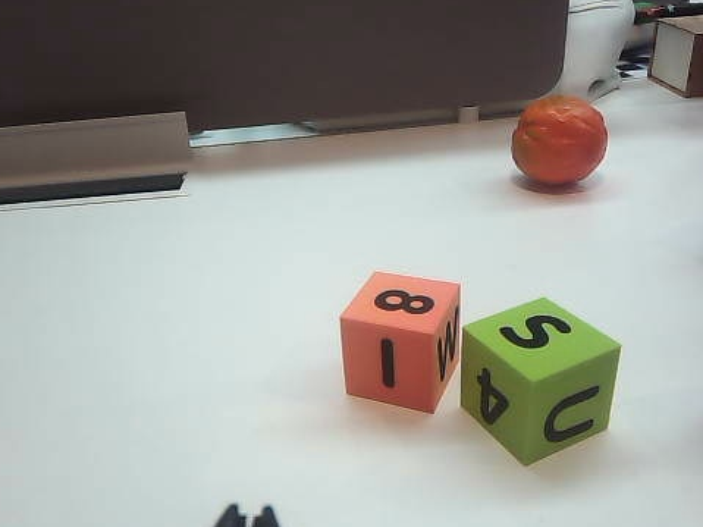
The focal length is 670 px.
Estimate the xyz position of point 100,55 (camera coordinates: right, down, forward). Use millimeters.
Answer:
(-269, -223, 708)

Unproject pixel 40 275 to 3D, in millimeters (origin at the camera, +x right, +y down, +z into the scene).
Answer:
(-246, 9, 516)

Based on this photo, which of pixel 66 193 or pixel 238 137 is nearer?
pixel 66 193

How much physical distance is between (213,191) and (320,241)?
0.167m

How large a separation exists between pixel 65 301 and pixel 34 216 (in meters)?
0.191

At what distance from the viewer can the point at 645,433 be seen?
328mm

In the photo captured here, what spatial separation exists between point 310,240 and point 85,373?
209mm

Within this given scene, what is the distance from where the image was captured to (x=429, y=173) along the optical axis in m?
0.649

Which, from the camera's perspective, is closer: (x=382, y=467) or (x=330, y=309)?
(x=382, y=467)

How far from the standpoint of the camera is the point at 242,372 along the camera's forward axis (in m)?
0.388

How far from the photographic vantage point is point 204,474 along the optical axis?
12.47 inches

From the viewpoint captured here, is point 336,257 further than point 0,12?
No

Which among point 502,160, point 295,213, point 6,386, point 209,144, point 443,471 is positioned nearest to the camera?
point 443,471

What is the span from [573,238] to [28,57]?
58.3 cm

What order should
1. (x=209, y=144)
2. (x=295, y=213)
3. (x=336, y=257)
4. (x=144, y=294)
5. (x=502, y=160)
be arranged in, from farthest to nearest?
1. (x=209, y=144)
2. (x=502, y=160)
3. (x=295, y=213)
4. (x=336, y=257)
5. (x=144, y=294)

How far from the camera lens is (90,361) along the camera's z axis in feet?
1.334

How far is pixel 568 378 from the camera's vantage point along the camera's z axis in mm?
299

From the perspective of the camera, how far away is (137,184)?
681mm

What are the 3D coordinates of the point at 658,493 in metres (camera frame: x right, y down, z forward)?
(0.132, 0.099, 0.296)

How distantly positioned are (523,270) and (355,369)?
174 mm

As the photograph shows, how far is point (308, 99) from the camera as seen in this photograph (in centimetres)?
75.1

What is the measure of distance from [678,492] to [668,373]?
8.6 cm

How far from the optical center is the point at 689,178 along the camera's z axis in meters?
0.597
